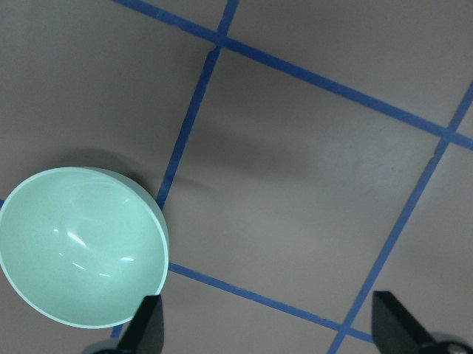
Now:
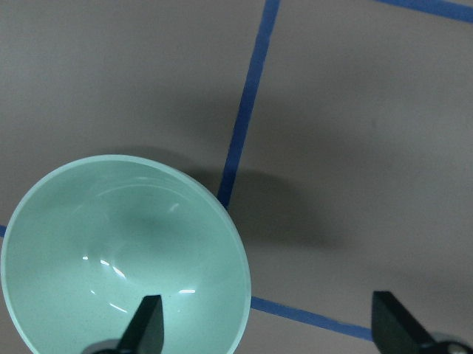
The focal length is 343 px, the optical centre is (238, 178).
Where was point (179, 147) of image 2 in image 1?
[132, 155]
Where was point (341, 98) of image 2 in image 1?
[252, 136]
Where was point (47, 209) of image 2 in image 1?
[30, 195]
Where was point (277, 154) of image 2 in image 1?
[203, 169]
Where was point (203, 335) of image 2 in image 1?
[136, 289]
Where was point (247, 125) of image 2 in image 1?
[184, 146]
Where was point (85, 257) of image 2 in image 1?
[55, 229]
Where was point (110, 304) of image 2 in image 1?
[72, 262]
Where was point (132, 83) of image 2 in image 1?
[100, 103]
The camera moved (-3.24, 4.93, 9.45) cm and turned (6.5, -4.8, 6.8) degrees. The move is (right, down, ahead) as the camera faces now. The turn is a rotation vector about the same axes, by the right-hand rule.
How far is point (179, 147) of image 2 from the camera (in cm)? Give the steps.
Same point in image 1: (132, 155)
Lens distortion: small
Corrected for the turn = (132, 155) rotated by (-6.5, 4.8, -6.8) degrees = (163, 205)
Shift in y = 205 - 147 = 58 px
Pixels from centre = 205 - 178 = 27 px
Depth = (focal length * move down - pixels from centre * move ahead) / shift = (343 * 4.93 - 27 * 9.45) / 58 = (1690.99 - 255.15) / 58 = 1435.84 / 58 = 24.8 cm
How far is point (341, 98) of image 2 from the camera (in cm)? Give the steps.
Same point in image 1: (252, 136)
Lens distortion: small
Corrected for the turn = (252, 136) rotated by (-6.5, 4.8, -6.8) degrees = (278, 172)
Shift in y = 172 - 98 = 74 px
Pixels from centre = 172 - 178 = -6 px
Depth = (focal length * move down - pixels from centre * move ahead) / shift = (343 * 4.93 - (-6) * 9.45) / 74 = (1690.99 - (-56.7)) / 74 = 1747.69 / 74 = 23.6 cm
